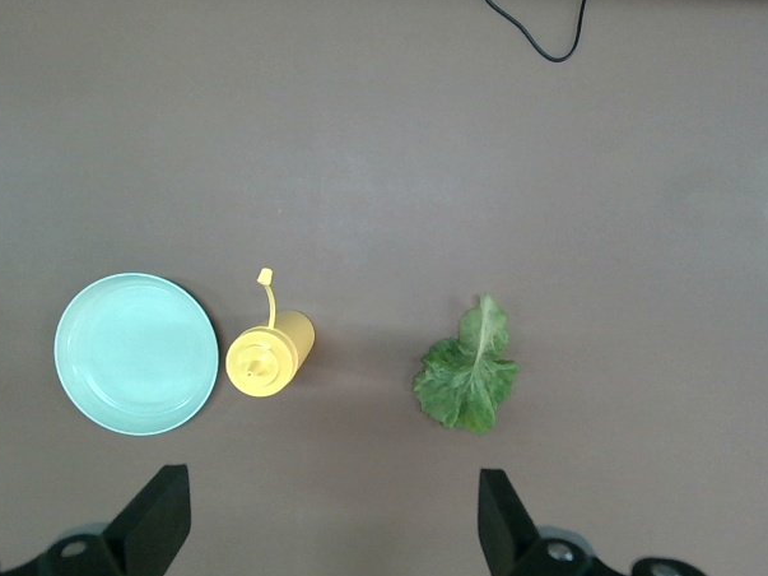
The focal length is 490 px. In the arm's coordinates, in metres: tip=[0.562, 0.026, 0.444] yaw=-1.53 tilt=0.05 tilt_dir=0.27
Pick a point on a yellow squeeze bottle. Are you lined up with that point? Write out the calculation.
Yellow squeeze bottle: pixel (268, 357)
Spot straight below the gripper: (363, 324)
Offset right in the image ≈ -0.082 m
Offset up in the image ≈ -0.009 m
Image right, in the arm's axes = (cos(yaw), sin(yaw)) = (cos(-1.53), sin(-1.53)) = (0.041, -0.999)
Image up, in the arm's axes = (-sin(yaw), cos(yaw)) = (0.999, 0.041)
Move = offset right · image right + offset up · image up = -0.082 · (0.041, -0.999) + (-0.009) · (0.999, 0.041) = (-0.012, 0.082) m
Target = tip + move = (0.562, 0.026) + (-0.012, 0.082) = (0.550, 0.108) m
Distance to move = √((-0.012)² + 0.082²) = 0.083 m
Lined up (within 0.02 m)? 0.083 ≥ 0.02, so no
